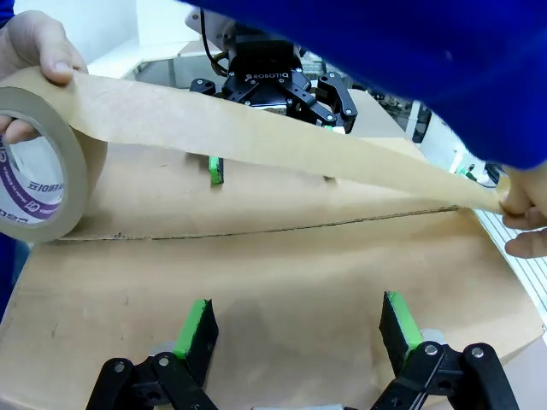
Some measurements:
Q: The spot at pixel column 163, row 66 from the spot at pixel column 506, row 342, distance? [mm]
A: 2705 millimetres
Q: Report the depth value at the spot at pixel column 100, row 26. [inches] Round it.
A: 72 inches
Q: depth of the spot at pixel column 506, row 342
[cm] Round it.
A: 14 centimetres
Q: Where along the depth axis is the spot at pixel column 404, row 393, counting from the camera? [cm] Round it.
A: 7 centimetres
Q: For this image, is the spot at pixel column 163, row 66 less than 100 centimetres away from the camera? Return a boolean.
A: false
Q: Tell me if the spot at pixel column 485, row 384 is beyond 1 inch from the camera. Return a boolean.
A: true
